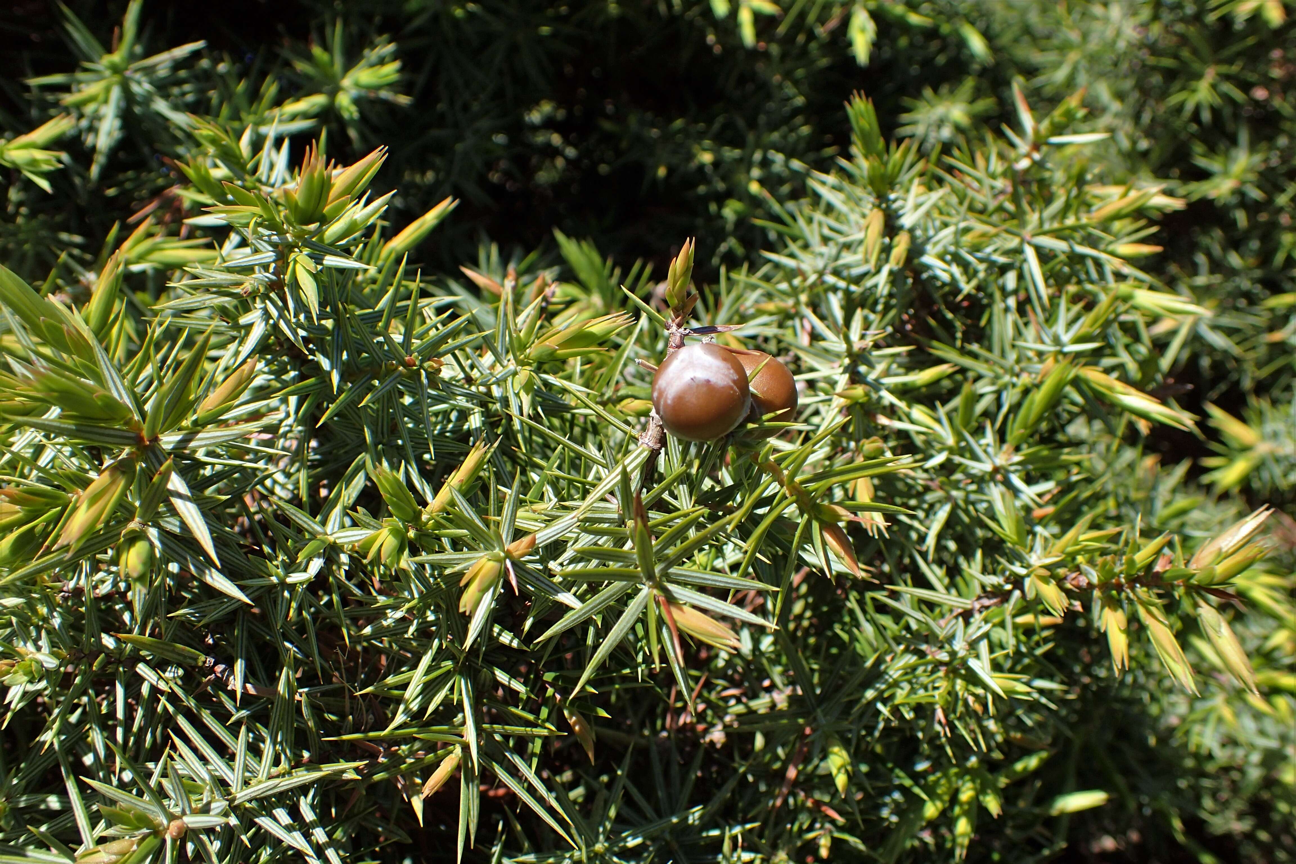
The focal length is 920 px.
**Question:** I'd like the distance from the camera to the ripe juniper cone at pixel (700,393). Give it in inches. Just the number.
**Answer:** 4.3

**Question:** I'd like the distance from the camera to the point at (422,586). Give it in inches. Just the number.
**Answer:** 5.0

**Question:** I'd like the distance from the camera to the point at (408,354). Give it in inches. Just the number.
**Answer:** 5.3

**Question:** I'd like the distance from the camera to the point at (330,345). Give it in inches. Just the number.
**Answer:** 5.2

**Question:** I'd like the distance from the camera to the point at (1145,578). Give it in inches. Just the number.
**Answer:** 5.8

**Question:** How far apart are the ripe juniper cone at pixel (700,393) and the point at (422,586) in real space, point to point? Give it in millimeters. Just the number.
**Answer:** 49

